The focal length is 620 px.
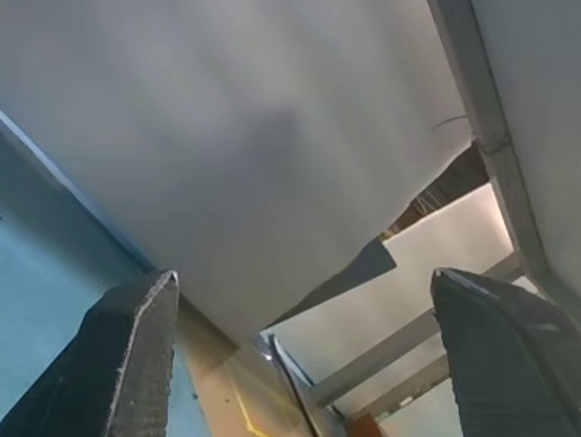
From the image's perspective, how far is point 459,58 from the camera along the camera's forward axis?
2.275 feet

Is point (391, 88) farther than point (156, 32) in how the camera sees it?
Yes

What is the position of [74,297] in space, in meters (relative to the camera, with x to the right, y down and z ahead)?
(-0.176, 0.065, 0.490)

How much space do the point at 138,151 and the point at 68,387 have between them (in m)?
0.614

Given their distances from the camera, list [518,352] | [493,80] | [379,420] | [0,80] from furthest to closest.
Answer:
1. [379,420]
2. [493,80]
3. [0,80]
4. [518,352]

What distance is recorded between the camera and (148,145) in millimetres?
660

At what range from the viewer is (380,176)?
0.808 meters

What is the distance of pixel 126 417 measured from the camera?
0.226ft

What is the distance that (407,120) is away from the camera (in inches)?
30.61

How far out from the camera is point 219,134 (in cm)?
68.7

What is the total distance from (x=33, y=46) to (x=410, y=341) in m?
0.790

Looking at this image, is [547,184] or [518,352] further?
[547,184]

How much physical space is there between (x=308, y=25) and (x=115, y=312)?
623mm

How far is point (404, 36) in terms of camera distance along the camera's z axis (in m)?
0.712

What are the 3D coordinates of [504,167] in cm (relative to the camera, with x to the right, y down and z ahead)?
(28.0, -6.7, 84.2)

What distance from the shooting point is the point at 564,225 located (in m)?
0.821

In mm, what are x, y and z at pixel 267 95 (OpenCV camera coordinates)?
(-26, -136, 686)

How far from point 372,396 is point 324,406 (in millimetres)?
151

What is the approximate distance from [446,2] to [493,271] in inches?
22.49

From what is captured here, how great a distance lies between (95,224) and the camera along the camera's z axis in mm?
667

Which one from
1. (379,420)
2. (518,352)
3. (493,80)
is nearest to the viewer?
(518,352)

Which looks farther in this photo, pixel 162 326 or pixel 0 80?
pixel 0 80

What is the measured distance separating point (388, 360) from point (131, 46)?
2.397 feet
